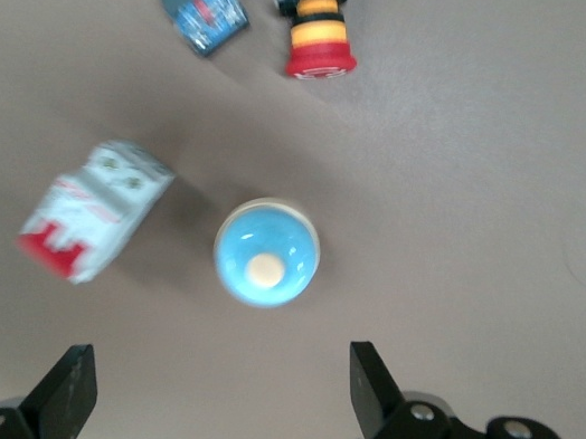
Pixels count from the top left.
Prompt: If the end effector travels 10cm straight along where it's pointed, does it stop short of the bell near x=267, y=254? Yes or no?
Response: no

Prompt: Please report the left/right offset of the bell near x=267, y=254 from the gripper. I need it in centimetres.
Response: 2.1cm to the right

